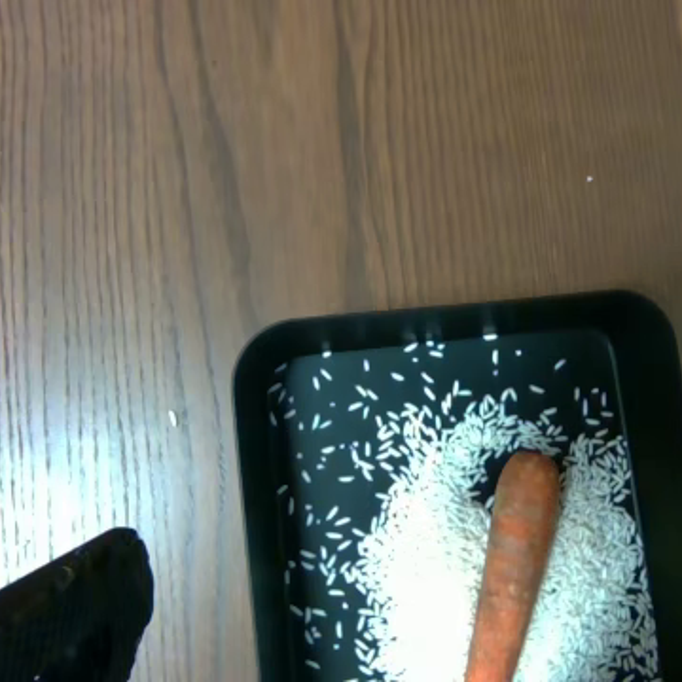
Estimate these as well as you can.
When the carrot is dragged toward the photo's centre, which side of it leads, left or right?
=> left
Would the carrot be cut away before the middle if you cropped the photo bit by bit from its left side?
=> no
